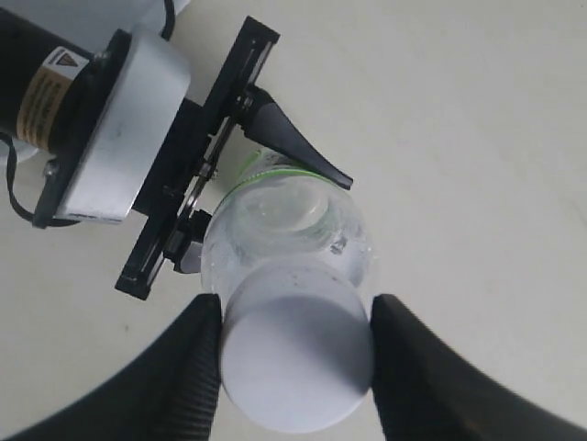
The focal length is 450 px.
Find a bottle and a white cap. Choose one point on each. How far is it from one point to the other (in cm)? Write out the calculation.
Bottle: at (280, 353), depth ≈ 8.7 cm
White cap: at (284, 314), depth ≈ 10.1 cm
Offset in the image plane ≈ 0.4 cm
Depth offset = 10.1 - 8.7 = 1.4 cm
Straight-line distance = √(offset in the image plane² + depth offset²) = √(0.4² + 1.4²) = 1.5 cm
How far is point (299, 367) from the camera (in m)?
0.101
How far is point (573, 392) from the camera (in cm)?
36.5
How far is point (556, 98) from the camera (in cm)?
35.5
